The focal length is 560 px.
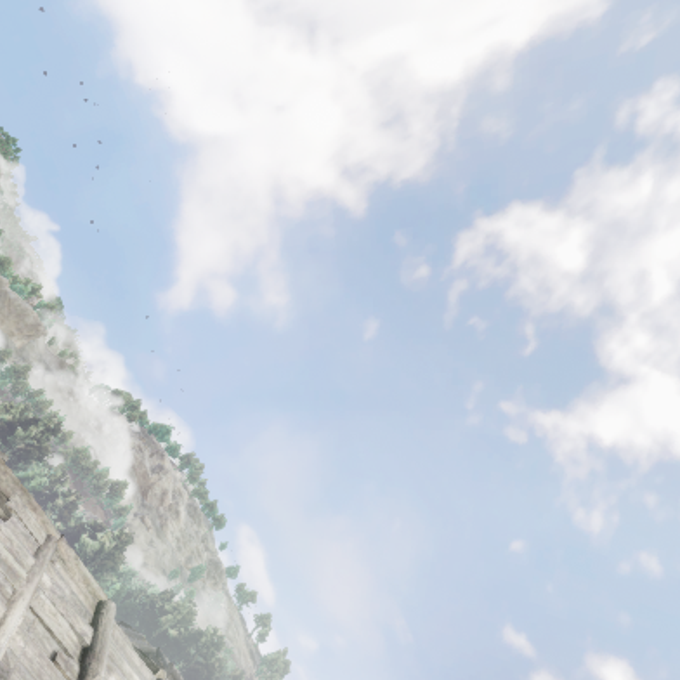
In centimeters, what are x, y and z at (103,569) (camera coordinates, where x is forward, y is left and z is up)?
(6548, 3051, -2922)

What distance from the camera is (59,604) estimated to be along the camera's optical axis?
34.9 ft

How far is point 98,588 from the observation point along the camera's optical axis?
12.4 meters

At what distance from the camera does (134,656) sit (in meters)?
12.5

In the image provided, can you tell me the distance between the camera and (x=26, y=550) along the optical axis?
35.1ft

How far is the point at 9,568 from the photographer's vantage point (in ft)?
32.3

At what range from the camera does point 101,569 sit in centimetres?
6557

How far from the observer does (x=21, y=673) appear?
27.8ft

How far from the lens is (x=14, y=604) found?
30.4 ft

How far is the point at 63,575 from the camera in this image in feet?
38.0
